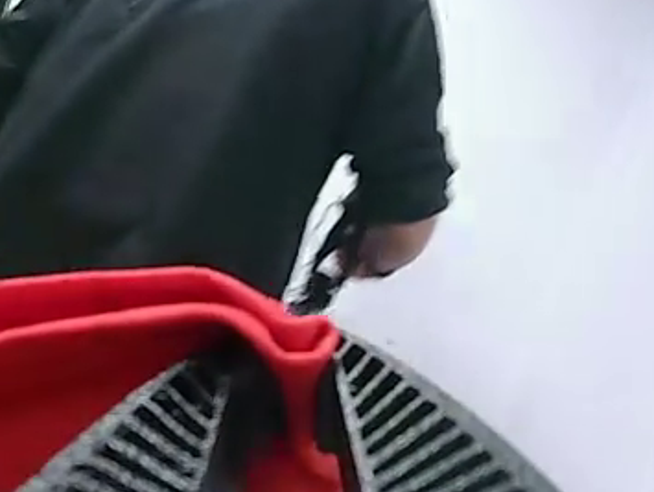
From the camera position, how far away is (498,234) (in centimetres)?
191.3

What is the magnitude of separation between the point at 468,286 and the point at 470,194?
212mm

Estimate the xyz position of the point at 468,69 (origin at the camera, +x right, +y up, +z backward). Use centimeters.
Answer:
(33.4, 41.6, -193.5)

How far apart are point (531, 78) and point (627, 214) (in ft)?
1.29

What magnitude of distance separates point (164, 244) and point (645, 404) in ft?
3.48

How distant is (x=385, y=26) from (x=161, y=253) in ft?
1.03

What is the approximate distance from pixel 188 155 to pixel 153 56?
108 millimetres

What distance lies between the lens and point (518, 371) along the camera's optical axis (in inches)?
74.40

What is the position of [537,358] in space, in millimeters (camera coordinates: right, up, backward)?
(459, -244, -1839)

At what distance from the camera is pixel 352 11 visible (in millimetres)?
810

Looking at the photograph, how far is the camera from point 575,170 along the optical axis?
1886mm

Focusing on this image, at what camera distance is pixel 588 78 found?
1.89m

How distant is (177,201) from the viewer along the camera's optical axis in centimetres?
80.1

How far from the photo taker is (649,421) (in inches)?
59.05

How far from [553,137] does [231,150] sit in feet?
4.16

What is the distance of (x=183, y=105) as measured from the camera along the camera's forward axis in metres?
0.80

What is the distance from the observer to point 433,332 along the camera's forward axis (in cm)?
193.2

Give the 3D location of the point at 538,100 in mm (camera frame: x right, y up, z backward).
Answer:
(490, 336, -1906)
